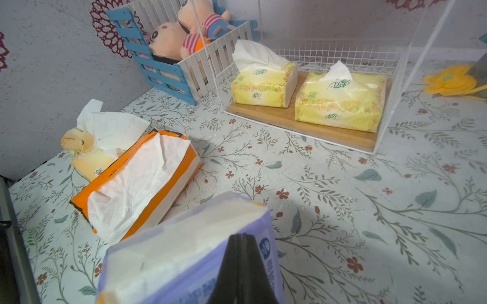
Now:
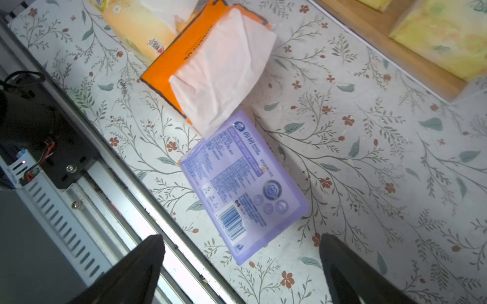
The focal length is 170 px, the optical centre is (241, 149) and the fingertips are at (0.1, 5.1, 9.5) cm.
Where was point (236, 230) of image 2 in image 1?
out of view
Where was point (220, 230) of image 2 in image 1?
out of view
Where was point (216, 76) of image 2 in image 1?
[132, 182]
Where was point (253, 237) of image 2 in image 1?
out of view
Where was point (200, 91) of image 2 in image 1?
[114, 198]
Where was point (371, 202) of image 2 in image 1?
[337, 293]
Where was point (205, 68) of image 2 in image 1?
[126, 178]
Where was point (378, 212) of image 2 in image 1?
out of view
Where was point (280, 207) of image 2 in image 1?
out of view
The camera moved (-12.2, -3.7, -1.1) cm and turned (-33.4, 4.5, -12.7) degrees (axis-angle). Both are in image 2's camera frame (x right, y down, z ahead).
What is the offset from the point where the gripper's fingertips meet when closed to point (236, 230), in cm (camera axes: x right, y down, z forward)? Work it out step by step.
Match in image 1: out of view, so can't triangulate
Depth by eye ≈ 18.6 cm
Right of the camera ≈ -0.5 cm
Down from the camera ≈ 8.3 cm
From the fingertips = (right, down, depth) - fingertips = (-0.5, 8.3, 18.6) - (0.1, 5.1, 9.5) = (-0.6, 3.2, 9.1) cm
Between the fingers? no
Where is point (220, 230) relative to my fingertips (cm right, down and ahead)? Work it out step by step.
Match in image 1: out of view, so can't triangulate
Depth by eye ≈ 18.9 cm
Right of the camera ≈ -2.4 cm
Down from the camera ≈ 8.5 cm
From the fingertips = (right, down, depth) - fingertips = (-2.4, 8.5, 18.9) - (0.1, 5.1, 9.5) = (-2.5, 3.4, 9.4) cm
Between the fingers? no
